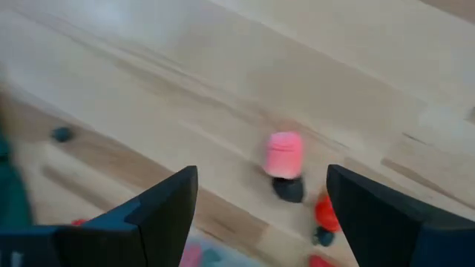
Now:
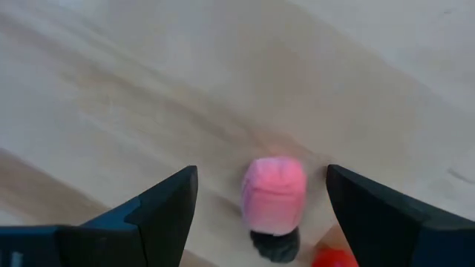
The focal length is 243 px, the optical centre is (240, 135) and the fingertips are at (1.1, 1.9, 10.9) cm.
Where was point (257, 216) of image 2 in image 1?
[272, 166]
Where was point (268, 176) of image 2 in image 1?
[278, 141]
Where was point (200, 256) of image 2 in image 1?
[236, 204]
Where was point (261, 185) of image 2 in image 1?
[274, 146]
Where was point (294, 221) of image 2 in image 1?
[297, 168]
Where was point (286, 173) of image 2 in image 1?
[290, 139]
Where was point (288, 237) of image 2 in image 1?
[295, 183]
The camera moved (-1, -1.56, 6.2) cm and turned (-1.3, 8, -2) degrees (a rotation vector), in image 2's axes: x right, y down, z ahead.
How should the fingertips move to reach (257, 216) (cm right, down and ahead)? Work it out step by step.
In image 1: (272, 166)
Lens distortion: small
With the camera's turn undone = (272, 166) rotated by (1.3, -8, 2) degrees = (237, 161)
Disparity in y = 161 - 216 = -55 px
Pixels from centre = 161 - 135 = 26 px
Depth = (focal length × move down - pixels from centre × move ahead) / disparity = (243 × (-1.56) - 26 × 6.2) / (-55) = (-379.08 - 161.2) / (-55) = -540.28 / (-55) = 9.8 cm
Right of the camera = (x - centre x) × depth / focal length = (257 - 240) × 9.8 / 243 = 0.7 cm
Down from the camera = (y - centre y) × depth / focal length = (216 - 135) × 9.8 / 243 = 3.3 cm
Offset = (right, down, depth) - fingertips = (0.7, 3.3, 9.8) - (1.1, 1.9, 10.9) = (-0.4, 1.4, -1.1) cm
Between the fingers? yes
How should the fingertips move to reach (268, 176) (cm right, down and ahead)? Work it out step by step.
In image 1: (278, 141)
Lens distortion: small
With the camera's turn undone = (278, 141) rotated by (1.3, -8, 2) degrees = (244, 136)
Disparity in y = 136 - 176 = -40 px
Pixels from centre = 136 - 135 = 1 px
Depth = (focal length × move down - pixels from centre × move ahead) / disparity = (243 × (-1.56) - 1 × 6.2) / (-40) = (-379.08 - 6.2) / (-40) = -385.28 / (-40) = 9.6 cm
Right of the camera = (x - centre x) × depth / focal length = (268 - 240) × 9.6 / 243 = 1.1 cm
Down from the camera = (y - centre y) × depth / focal length = (176 - 135) × 9.6 / 243 = 1.6 cm
Offset = (right, down, depth) - fingertips = (1.1, 1.6, 9.6) - (1.1, 1.9, 10.9) = (0.0, -0.3, -1.3) cm
Between the fingers? yes
